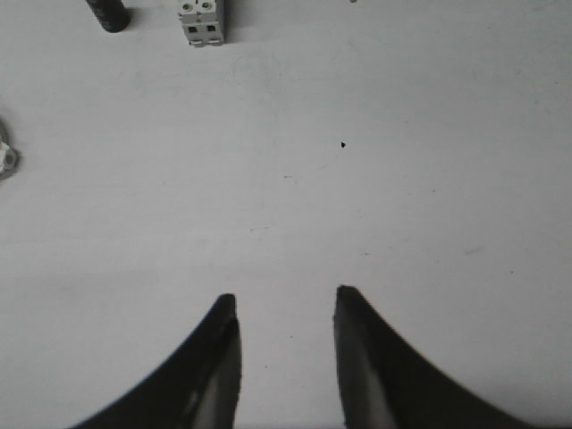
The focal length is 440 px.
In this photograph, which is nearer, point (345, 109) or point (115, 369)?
point (115, 369)

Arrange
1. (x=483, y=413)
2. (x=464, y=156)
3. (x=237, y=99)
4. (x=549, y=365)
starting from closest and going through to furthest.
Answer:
(x=483, y=413), (x=549, y=365), (x=464, y=156), (x=237, y=99)

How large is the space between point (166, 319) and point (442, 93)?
0.31 metres

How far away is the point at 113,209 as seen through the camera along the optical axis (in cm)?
38.5

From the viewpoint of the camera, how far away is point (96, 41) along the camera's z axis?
45.5 centimetres

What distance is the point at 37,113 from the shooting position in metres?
0.43

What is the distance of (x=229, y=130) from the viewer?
1.337 ft

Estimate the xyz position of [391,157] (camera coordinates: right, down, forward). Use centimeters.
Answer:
(9.5, -4.1, 38.6)

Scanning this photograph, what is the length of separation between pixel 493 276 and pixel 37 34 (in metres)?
0.49

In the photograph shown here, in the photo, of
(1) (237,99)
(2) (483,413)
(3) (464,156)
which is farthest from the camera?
(1) (237,99)

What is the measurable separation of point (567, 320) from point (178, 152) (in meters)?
0.34

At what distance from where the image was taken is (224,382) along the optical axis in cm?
8.6

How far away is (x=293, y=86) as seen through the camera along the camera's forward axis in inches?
16.55

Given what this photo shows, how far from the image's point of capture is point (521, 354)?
0.32 metres

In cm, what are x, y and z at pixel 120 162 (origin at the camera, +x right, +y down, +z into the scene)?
(-14.8, -3.8, 40.2)

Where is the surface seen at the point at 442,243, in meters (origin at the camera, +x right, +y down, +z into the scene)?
(0.129, 0.032, 0.357)

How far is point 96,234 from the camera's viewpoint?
378 millimetres

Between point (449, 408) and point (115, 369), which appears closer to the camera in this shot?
point (449, 408)

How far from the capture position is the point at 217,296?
0.35 m

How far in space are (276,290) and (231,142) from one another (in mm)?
142

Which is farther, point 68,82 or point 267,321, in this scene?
point 68,82

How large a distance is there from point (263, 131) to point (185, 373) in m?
0.34

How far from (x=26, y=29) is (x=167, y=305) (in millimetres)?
338
